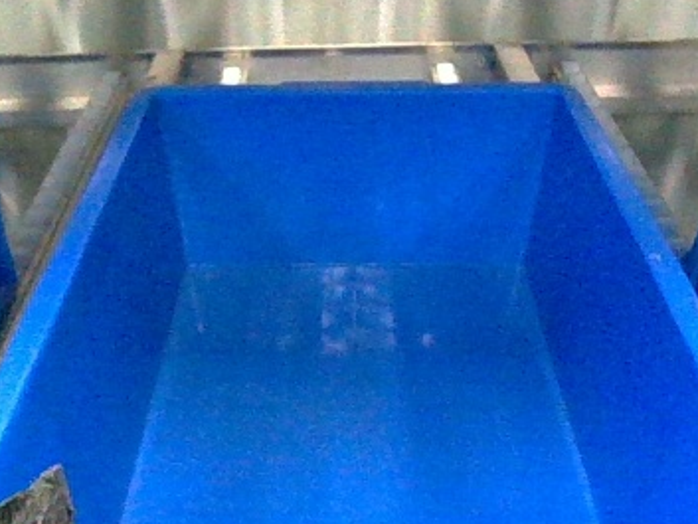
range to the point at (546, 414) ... 607 mm
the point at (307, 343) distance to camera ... 683 mm
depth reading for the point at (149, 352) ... 625 mm
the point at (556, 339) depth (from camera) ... 652 mm
